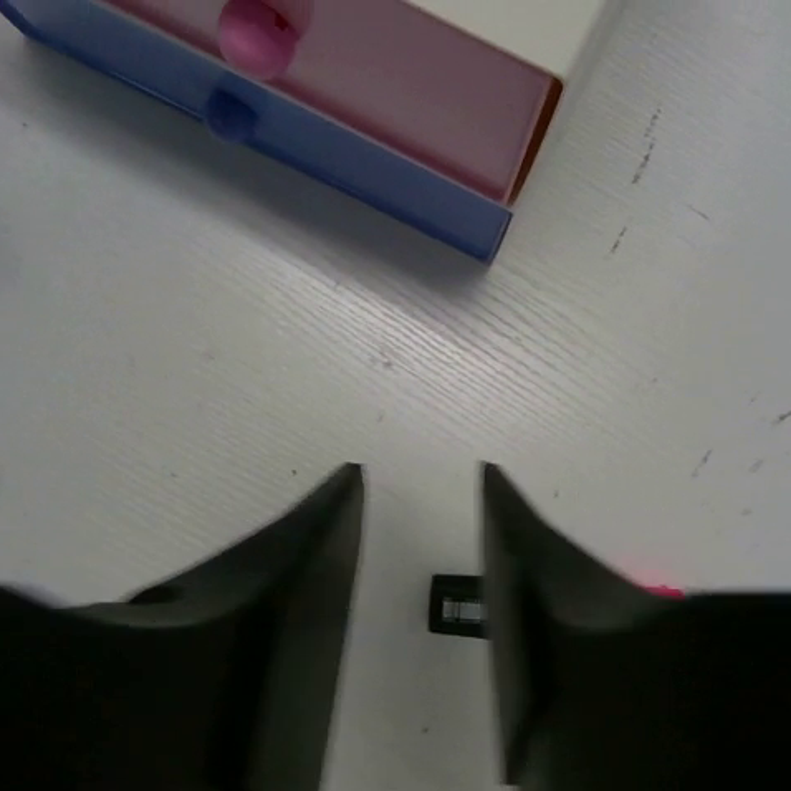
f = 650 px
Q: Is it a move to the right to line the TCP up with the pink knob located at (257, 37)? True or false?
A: false
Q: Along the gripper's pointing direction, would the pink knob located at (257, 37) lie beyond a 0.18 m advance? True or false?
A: false
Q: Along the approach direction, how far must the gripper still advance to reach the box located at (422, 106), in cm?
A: 8.1 cm along the approach axis.
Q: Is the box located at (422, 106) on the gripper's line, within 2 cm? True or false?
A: false
